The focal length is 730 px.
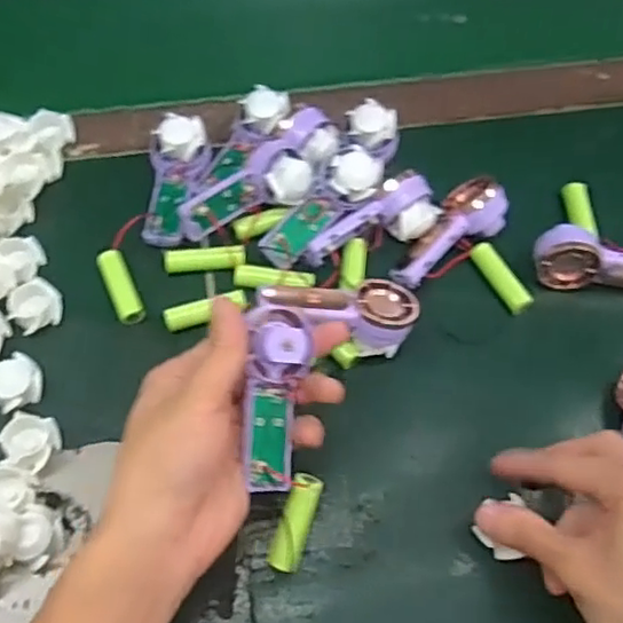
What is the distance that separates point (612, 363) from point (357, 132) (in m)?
0.224

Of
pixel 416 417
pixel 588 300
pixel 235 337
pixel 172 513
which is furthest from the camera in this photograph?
pixel 588 300

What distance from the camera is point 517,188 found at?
54.0cm

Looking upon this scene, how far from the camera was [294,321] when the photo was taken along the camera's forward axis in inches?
14.71

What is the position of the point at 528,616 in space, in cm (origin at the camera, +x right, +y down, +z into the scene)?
(11.5, 16.1, 38.6)

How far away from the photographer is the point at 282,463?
374mm

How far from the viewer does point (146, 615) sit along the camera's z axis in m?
0.318

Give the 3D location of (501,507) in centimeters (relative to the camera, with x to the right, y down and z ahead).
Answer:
(9.9, 10.2, 38.1)

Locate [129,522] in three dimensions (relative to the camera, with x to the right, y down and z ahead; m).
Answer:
(-0.078, 0.091, 0.310)

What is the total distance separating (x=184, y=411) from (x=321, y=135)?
0.236 metres

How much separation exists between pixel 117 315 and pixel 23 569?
0.501 ft

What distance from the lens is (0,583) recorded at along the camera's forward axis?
1.216ft

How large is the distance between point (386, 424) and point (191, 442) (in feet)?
0.472

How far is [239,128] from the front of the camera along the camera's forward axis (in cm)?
50.9

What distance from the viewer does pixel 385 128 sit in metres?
0.502

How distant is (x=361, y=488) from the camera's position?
0.412 meters

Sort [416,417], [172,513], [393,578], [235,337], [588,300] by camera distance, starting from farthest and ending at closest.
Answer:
[588,300]
[416,417]
[393,578]
[235,337]
[172,513]

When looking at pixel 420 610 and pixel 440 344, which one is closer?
pixel 420 610

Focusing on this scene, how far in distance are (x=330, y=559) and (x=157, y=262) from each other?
211 mm

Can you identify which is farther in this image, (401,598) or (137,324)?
(137,324)

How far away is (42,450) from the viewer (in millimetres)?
398

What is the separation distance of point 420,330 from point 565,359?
0.098m

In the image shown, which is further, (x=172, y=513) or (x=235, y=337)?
(x=235, y=337)
